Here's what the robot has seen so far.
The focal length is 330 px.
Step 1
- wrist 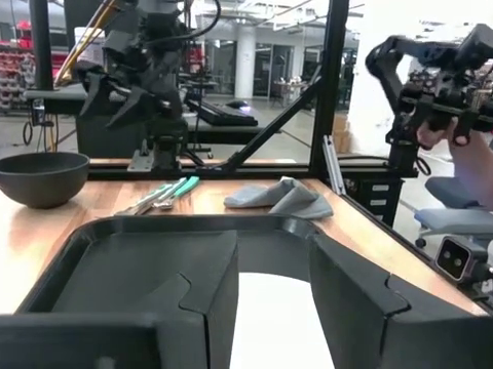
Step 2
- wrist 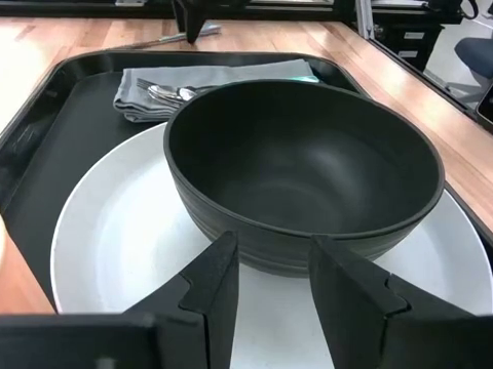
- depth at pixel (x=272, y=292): 19.6cm.
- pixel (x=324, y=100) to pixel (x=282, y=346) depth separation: 6.0cm.
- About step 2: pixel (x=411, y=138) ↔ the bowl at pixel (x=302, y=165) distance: 7.8cm.
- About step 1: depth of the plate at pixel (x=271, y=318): 32.9cm.
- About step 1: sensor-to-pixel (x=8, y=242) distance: 46.5cm.
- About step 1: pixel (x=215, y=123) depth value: 105.2cm.
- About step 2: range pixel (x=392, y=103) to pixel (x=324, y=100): 23.9cm.
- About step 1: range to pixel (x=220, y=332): 6.9cm.
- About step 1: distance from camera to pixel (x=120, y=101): 54.7cm.
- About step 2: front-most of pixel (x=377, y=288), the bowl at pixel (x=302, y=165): Pixel (x=377, y=288).
